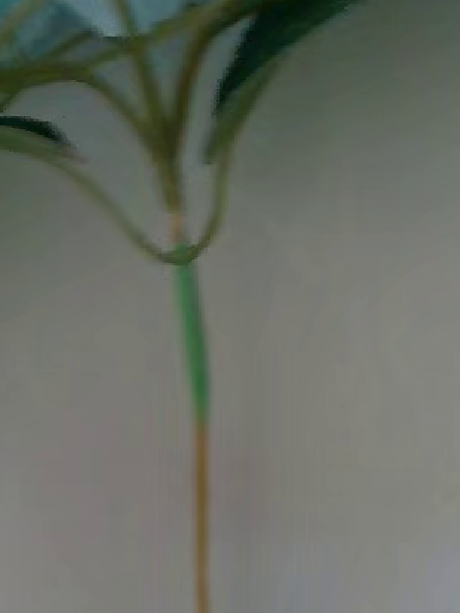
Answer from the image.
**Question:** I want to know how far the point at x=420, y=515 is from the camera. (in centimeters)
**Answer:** Around 14.1cm.

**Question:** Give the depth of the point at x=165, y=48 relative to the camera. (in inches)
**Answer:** Around 5.3in.

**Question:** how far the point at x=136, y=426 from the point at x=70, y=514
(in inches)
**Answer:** Around 1.0in.

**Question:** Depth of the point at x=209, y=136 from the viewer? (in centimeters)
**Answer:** Around 13.7cm.

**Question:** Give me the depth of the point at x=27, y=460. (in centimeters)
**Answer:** Around 13.1cm.

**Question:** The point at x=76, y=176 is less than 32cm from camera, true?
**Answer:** Yes.

